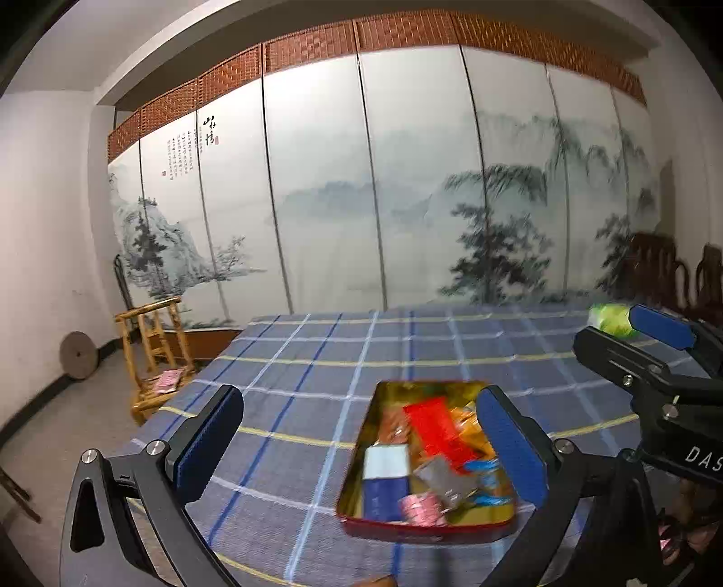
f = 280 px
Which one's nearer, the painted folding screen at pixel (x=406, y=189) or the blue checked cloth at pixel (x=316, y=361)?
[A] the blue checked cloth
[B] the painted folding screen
[A]

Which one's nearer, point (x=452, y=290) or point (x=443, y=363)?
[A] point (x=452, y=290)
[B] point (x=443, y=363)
[B]

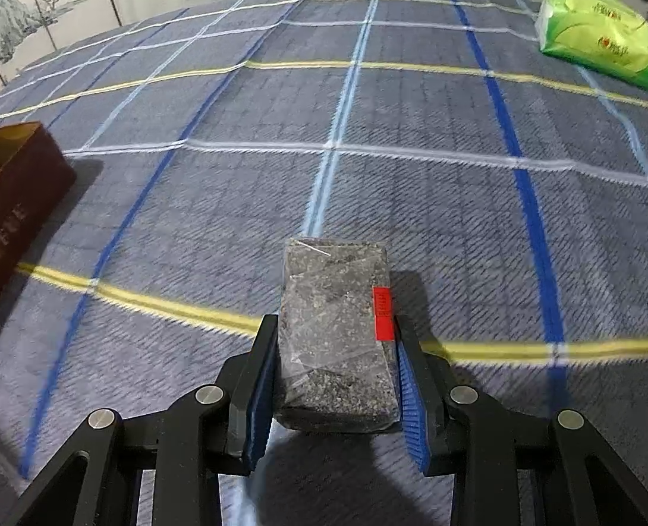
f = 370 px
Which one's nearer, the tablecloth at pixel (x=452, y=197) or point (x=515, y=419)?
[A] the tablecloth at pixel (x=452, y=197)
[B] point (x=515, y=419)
[B]

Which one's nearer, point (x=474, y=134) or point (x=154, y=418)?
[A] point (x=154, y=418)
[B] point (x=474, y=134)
[A]

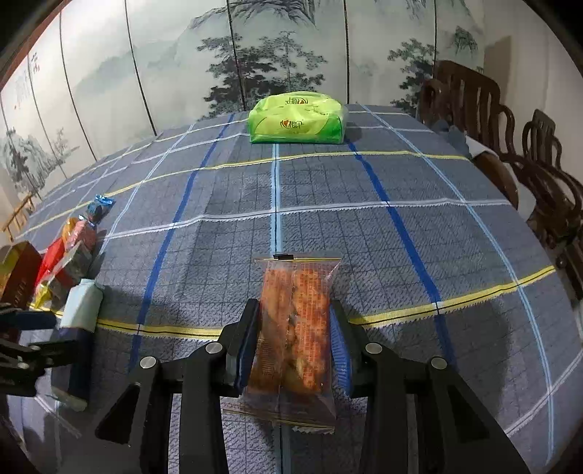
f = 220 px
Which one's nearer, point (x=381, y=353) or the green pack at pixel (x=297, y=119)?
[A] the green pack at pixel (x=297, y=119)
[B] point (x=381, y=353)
[B]

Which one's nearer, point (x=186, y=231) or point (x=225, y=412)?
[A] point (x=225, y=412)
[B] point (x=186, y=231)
[A]

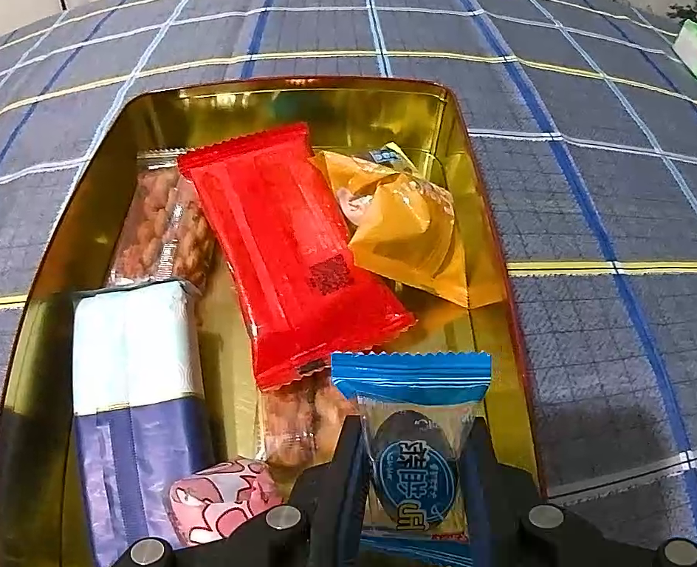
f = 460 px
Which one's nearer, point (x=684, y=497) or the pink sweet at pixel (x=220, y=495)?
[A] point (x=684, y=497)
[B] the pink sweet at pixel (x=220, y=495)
[B]

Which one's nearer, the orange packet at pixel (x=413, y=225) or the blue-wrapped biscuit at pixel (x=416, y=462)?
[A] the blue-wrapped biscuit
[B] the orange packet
[A]

